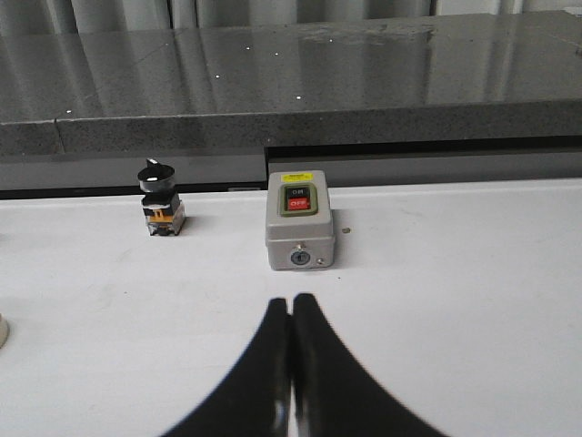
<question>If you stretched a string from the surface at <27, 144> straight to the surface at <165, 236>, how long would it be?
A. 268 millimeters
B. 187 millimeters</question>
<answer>B</answer>
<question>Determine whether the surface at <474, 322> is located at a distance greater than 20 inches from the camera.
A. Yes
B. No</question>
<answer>B</answer>
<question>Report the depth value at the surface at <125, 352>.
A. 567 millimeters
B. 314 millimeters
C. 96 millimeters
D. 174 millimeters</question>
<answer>B</answer>
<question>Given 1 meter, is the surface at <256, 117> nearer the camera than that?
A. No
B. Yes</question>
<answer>B</answer>
